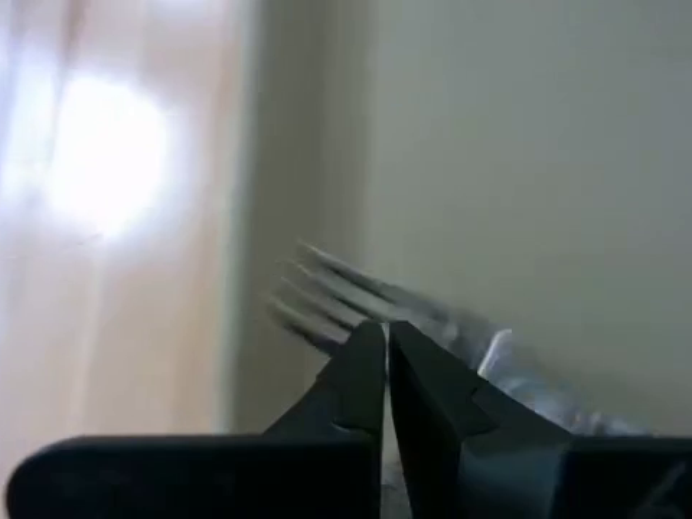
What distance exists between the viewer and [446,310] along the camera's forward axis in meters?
0.14

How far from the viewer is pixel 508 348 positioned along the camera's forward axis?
132 mm

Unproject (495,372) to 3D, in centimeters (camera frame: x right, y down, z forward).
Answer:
(4.2, 3.2, 13.0)

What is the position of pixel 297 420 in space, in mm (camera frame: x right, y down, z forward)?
(-6, 22, 63)

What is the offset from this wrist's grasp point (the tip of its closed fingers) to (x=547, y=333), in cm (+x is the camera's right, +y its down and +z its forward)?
(4.5, 0.1, 2.0)

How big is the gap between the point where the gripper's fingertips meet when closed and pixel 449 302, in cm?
3.8

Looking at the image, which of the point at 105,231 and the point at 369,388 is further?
the point at 105,231

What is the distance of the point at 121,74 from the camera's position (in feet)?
0.67

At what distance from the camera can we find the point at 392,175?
0.15 m

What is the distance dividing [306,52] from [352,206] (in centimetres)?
5.9

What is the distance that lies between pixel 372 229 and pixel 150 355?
9.7cm

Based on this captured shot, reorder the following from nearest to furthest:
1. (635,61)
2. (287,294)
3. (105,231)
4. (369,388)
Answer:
(369,388)
(635,61)
(287,294)
(105,231)

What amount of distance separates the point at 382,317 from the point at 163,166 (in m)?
0.11

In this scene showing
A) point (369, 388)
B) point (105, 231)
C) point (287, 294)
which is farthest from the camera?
point (105, 231)

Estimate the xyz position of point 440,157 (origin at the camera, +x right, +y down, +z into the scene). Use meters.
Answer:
(0.030, -0.032, 0.149)

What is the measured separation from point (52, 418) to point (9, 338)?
0.05 m

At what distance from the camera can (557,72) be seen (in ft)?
0.45

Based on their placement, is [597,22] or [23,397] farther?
[23,397]

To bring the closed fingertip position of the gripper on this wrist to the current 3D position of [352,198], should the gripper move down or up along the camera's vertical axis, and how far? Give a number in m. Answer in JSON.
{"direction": "up", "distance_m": 0.041}

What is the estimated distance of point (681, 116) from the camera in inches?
4.86

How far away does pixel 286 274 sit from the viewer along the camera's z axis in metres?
0.16

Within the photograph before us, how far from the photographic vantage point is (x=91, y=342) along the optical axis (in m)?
0.19

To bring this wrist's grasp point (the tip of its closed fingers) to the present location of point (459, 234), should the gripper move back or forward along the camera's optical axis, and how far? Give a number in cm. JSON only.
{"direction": "forward", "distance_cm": 3.5}

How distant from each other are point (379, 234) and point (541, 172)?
0.172ft

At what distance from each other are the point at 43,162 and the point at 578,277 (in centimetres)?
23.0

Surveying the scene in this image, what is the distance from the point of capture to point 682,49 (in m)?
0.12

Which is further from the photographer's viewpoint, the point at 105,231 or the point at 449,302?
the point at 105,231
